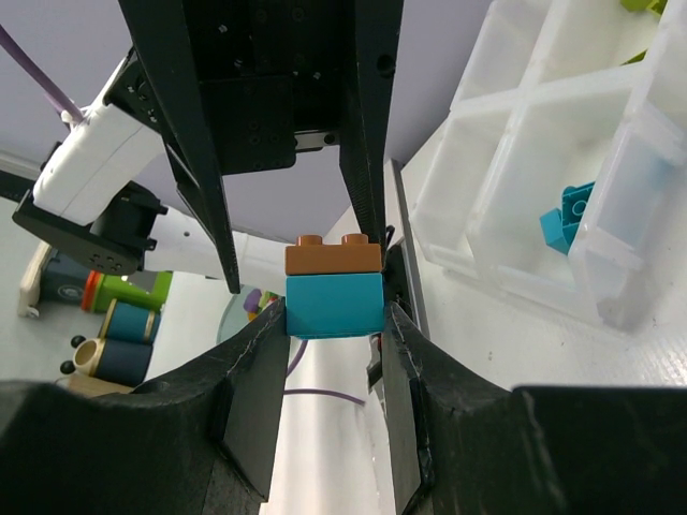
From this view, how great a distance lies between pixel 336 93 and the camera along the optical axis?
18.5cm

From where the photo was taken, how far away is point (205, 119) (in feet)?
0.500

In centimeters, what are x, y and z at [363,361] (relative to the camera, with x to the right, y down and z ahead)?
(1.8, 16.4, 65.6)

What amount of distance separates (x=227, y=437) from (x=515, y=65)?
556 millimetres

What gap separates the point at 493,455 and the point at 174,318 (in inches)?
100.15

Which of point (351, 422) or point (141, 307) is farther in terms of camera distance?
point (141, 307)

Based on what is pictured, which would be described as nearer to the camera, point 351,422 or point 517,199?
point 517,199

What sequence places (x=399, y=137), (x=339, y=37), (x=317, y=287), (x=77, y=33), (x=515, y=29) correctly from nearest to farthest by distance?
(x=317, y=287)
(x=339, y=37)
(x=515, y=29)
(x=77, y=33)
(x=399, y=137)

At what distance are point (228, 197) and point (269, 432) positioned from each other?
78.2cm

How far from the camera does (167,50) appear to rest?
139 mm

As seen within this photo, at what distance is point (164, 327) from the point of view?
2484 millimetres

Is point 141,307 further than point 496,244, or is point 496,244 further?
point 141,307

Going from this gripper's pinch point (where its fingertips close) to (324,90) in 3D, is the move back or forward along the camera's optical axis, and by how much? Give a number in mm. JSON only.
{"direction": "forward", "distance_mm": 37}

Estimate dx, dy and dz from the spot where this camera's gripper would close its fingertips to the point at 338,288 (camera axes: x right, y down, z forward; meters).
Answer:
(0.001, -0.008, -0.015)

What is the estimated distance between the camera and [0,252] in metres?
2.337

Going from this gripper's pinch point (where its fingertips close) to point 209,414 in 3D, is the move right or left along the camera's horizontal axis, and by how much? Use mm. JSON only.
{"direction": "left", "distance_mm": 17}

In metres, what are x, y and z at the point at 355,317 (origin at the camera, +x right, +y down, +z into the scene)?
(0.001, 0.019, 0.133)

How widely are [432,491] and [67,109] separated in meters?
0.382

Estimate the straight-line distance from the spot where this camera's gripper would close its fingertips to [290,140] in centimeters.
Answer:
9.1

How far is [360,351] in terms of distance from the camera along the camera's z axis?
0.675 m

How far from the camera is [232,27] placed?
0.163 meters

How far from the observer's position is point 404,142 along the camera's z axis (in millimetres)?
753

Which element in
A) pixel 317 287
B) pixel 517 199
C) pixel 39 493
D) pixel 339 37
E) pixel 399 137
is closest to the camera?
pixel 39 493

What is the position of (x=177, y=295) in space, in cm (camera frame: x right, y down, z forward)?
(-102.3, 23.7, 247.4)

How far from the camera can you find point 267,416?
0.105m

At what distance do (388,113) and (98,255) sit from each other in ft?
1.316

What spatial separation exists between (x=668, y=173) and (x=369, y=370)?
17.35 inches
